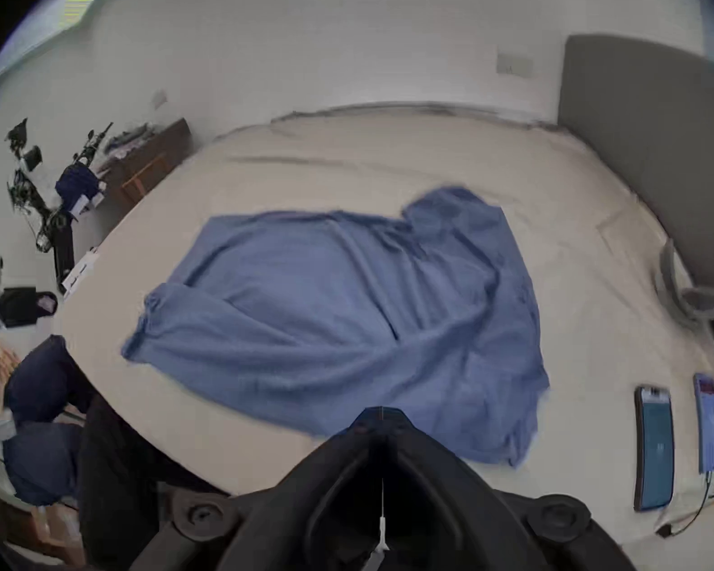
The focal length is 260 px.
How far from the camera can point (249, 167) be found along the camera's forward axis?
31.08 inches

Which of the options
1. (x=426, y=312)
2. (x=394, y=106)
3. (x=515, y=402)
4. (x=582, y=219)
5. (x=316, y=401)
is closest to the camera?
(x=515, y=402)

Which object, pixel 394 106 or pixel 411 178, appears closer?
pixel 411 178

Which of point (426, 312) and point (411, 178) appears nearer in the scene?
point (426, 312)

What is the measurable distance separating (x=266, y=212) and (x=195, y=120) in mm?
1642

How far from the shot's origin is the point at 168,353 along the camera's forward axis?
12.89 inches

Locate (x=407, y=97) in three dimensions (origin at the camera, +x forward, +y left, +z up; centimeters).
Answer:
(107.8, -22.9, 96.4)

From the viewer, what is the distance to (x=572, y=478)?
5.54 inches

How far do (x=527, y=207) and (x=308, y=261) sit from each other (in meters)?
0.41

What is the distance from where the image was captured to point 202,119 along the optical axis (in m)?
1.37

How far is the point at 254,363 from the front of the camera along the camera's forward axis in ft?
0.95

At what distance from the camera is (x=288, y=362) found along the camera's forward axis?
0.28 metres

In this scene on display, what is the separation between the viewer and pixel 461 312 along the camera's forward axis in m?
0.28

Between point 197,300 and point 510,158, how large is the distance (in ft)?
2.50

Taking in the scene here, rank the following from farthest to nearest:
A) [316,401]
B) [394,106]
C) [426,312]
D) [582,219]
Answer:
[394,106]
[582,219]
[426,312]
[316,401]

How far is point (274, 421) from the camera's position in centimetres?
25.0

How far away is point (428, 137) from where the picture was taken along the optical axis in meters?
0.68

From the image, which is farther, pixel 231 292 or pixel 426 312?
pixel 231 292

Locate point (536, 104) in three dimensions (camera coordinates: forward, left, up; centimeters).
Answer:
(85.8, -84.7, 93.2)

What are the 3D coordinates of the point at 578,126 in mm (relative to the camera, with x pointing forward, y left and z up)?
(696, -935, 735)

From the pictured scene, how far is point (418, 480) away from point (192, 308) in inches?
16.80

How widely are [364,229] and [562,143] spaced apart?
0.83 metres

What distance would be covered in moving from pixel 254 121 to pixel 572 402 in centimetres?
187.5
